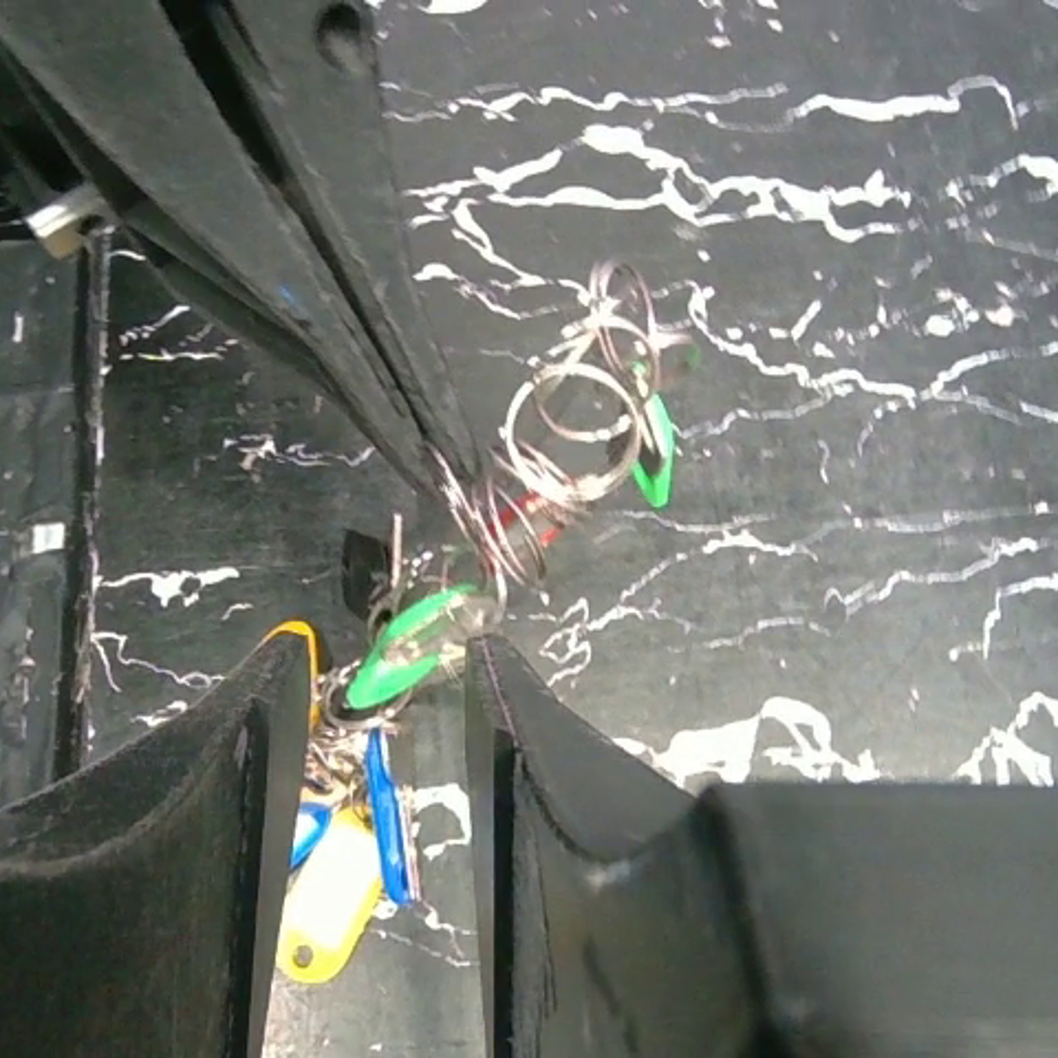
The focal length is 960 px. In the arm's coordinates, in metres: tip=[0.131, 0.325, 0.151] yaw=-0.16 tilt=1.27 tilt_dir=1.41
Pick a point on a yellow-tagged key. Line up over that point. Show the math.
Yellow-tagged key: pixel (336, 887)
Going straight down, the gripper lands at: (406, 780)
Offset right in the picture ≈ -0.020 m
Offset up in the picture ≈ -0.029 m
Picture right, in the arm's axes = (cos(yaw), sin(yaw)) = (cos(-0.16), sin(-0.16)) = (0.987, -0.159)
Picture up, in the arm's axes = (-sin(yaw), cos(yaw)) = (0.159, 0.987)
Move = offset right × picture right + offset up × picture up = -0.020 × (0.987, -0.159) + (-0.029) × (0.159, 0.987) = (-0.024, -0.025) m
Goal = tip + move = (0.131, 0.325) + (-0.024, -0.025) = (0.107, 0.300) m
Length of the move = √((-0.024)² + (-0.025)²) = 0.035 m
Already lined up (within 0.02 m)? 0.035 ≥ 0.02, so no
